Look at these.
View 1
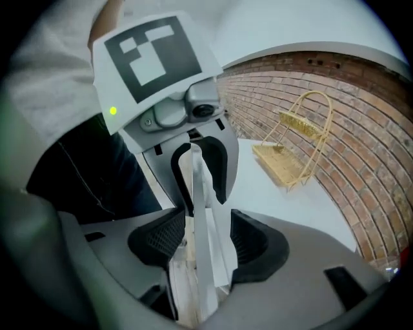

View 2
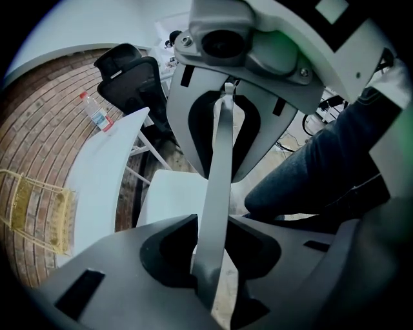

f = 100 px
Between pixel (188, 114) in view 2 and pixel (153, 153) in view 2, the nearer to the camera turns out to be pixel (188, 114) in view 2.
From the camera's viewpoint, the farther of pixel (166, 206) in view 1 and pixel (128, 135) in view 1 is pixel (166, 206) in view 1.
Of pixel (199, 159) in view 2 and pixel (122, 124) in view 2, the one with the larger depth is pixel (122, 124) in view 2.
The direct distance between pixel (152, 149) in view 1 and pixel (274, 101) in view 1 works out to 94 centimeters.
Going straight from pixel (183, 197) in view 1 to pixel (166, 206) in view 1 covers 93 centimeters.
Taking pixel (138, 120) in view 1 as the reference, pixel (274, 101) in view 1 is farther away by 53 centimeters.
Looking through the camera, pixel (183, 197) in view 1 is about 12 centimeters away.
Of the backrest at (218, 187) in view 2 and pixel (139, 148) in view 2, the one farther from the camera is pixel (139, 148) in view 2.
